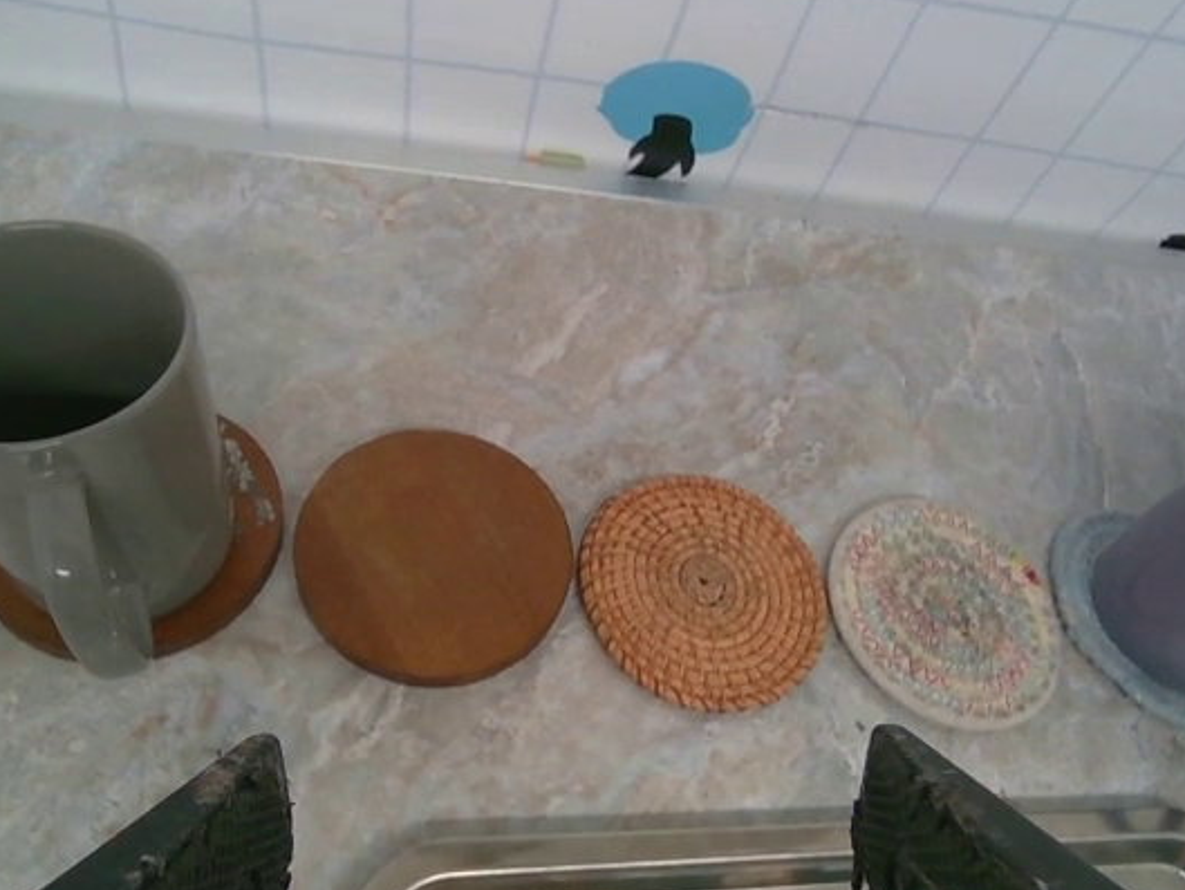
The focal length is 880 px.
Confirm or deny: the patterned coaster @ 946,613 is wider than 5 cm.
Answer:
yes
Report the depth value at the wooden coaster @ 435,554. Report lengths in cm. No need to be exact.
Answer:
about 34 cm
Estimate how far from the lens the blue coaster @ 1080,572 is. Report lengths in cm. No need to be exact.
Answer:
about 41 cm
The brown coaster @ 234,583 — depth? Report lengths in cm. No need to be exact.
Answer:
about 32 cm
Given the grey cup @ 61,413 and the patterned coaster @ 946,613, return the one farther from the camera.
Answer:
the patterned coaster
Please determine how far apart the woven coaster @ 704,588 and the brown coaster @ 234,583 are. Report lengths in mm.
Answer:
about 184 mm
